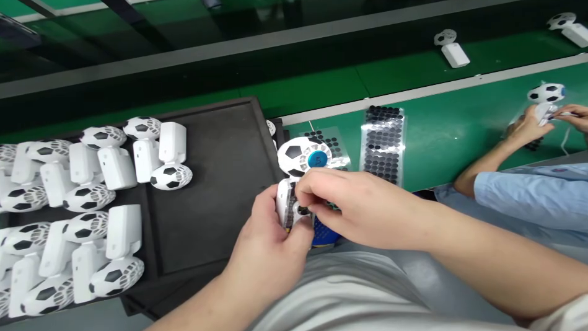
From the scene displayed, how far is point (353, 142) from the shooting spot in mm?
561

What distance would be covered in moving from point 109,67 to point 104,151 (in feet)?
2.203

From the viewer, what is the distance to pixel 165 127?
0.397m

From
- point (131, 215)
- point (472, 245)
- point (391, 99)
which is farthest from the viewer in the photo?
point (391, 99)

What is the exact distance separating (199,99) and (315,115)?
400 millimetres

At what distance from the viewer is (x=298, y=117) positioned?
587mm

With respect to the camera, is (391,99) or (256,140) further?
(391,99)

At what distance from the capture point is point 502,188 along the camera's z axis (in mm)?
405

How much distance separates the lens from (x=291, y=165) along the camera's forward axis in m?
0.211

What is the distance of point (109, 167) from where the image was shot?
1.322 ft

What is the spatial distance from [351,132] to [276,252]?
0.482m

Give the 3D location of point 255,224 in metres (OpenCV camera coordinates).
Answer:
(-0.037, 0.076, 0.210)

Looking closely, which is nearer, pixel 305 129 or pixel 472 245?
pixel 472 245

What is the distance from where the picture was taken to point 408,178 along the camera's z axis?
1.769ft

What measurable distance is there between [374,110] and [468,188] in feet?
1.238

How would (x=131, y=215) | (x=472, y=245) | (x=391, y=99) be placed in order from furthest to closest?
(x=391, y=99), (x=131, y=215), (x=472, y=245)

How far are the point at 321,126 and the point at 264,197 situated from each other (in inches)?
16.49

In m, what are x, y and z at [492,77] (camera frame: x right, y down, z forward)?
(0.673, -0.391, 0.550)

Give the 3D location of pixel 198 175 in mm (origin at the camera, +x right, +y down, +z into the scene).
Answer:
(-196, 24, 426)

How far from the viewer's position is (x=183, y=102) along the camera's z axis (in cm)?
64.8

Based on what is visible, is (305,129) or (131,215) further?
(305,129)

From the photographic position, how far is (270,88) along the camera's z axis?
0.593 metres

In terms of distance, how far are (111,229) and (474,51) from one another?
1161mm
